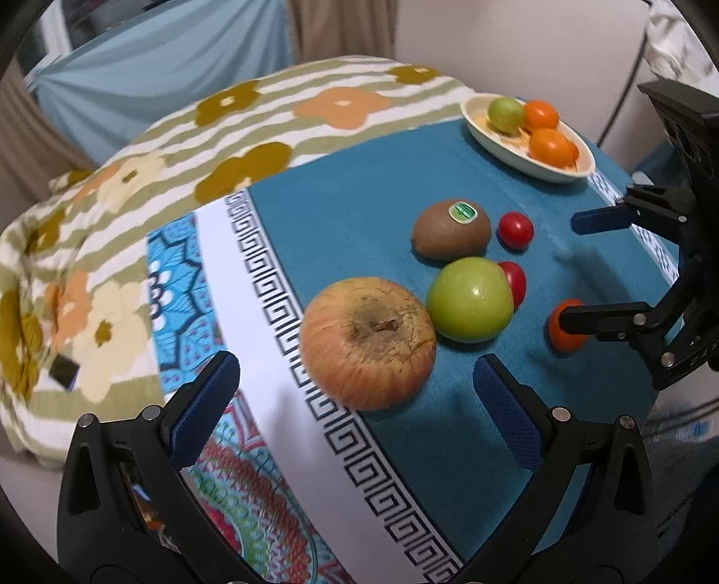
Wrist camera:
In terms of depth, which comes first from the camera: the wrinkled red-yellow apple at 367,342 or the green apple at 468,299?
wrinkled red-yellow apple
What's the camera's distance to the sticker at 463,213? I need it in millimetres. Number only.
186
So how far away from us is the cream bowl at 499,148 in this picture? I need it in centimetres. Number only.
24.7
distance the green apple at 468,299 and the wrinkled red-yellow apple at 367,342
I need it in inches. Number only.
2.5
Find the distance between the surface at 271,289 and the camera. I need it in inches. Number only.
7.9
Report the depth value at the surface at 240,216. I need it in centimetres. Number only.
24.3
